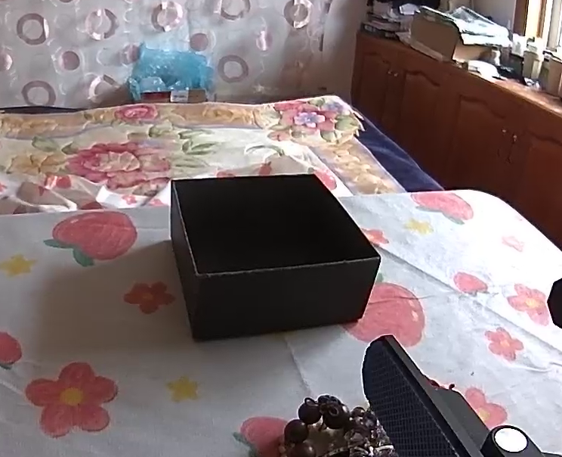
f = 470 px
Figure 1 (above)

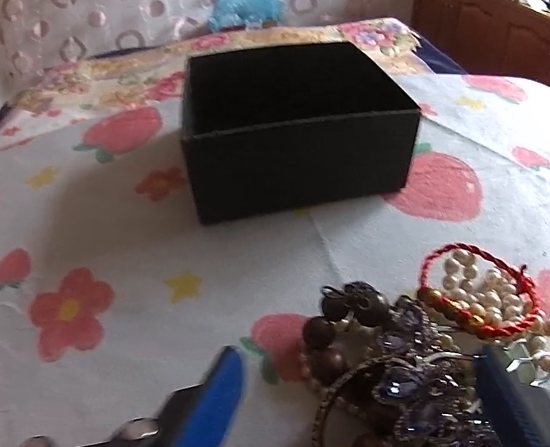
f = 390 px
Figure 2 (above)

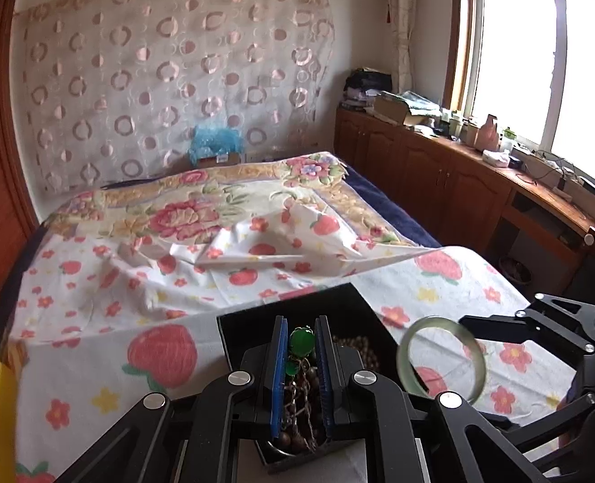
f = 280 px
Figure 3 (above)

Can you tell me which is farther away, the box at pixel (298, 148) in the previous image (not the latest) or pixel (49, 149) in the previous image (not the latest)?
pixel (49, 149) in the previous image (not the latest)
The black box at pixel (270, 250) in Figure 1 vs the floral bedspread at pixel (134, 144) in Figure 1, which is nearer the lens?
black box
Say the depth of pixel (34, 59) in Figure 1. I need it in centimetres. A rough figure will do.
179
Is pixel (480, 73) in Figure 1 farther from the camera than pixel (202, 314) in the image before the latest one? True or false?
True.
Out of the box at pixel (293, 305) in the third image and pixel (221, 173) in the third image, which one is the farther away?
pixel (221, 173) in the third image
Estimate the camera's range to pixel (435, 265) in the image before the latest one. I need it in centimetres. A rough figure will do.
19
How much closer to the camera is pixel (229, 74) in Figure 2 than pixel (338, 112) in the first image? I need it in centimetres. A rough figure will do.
125
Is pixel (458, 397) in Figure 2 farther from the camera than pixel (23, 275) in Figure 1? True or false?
False.
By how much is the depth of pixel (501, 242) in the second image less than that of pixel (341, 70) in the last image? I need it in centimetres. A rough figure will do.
168
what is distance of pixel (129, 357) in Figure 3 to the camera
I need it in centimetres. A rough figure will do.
23
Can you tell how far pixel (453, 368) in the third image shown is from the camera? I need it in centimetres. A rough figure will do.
24
